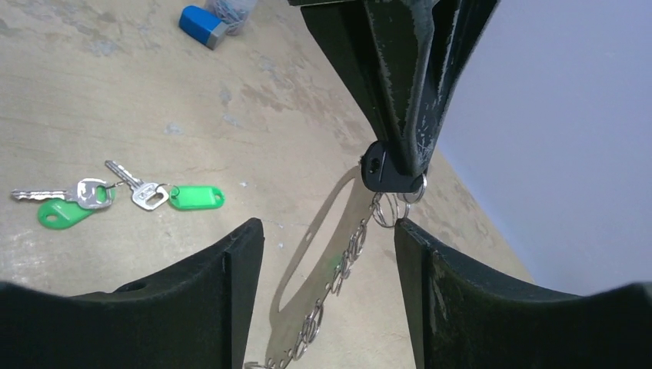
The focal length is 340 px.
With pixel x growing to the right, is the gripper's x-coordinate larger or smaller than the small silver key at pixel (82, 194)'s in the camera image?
larger

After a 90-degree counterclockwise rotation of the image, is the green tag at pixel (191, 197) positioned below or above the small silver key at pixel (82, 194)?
above

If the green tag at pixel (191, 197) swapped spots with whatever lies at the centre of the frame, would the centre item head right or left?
left

